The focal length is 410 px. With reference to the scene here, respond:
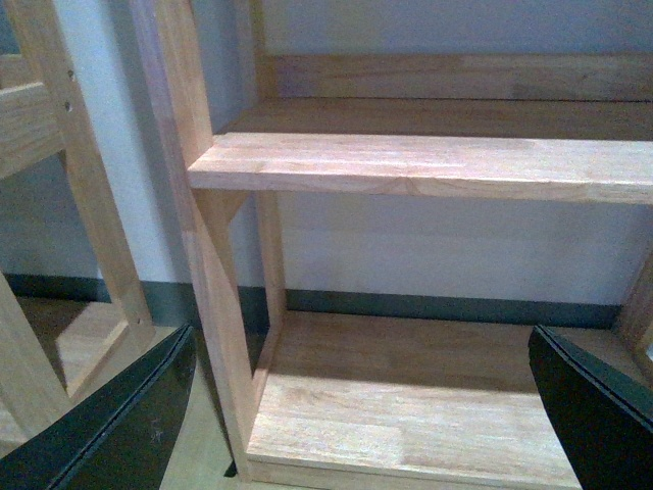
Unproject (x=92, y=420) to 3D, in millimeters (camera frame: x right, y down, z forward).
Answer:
(-39, 29, 67)

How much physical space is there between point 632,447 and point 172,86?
0.333 meters

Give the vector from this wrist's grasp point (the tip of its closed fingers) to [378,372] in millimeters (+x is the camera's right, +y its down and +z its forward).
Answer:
(78, 182, 575)

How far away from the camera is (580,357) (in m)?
0.084

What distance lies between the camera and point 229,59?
56.4 cm

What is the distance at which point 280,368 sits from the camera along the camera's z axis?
2.248 feet

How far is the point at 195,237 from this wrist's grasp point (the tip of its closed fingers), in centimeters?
29.8

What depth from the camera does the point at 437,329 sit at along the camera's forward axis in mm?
757

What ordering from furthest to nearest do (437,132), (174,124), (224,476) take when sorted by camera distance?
(224,476) → (437,132) → (174,124)

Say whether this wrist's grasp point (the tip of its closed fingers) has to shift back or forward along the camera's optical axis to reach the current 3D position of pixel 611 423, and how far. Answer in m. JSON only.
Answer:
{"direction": "back", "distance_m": 0.026}

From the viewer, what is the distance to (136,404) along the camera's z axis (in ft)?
0.239

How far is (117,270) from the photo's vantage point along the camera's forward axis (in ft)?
2.380

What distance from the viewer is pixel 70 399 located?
626mm

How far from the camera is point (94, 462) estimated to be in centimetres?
6.3

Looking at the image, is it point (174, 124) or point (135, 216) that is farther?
point (135, 216)

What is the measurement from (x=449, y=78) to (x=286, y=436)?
54.5cm

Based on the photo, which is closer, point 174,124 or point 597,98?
point 174,124

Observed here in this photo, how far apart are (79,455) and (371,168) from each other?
298mm

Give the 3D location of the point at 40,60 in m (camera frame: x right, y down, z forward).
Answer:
(-0.377, -0.249, 0.530)

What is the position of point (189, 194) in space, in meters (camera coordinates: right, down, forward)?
(-0.118, -0.047, 0.347)

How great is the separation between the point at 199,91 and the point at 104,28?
0.353 meters

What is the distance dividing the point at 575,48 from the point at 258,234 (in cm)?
53.4

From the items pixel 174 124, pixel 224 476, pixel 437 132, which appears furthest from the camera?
pixel 224 476

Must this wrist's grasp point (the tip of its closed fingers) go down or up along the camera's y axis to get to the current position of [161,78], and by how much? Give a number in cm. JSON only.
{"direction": "up", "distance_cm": 15.0}

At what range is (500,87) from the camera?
21.20 inches

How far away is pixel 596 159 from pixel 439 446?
0.418 metres

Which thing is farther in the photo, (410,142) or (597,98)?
(597,98)
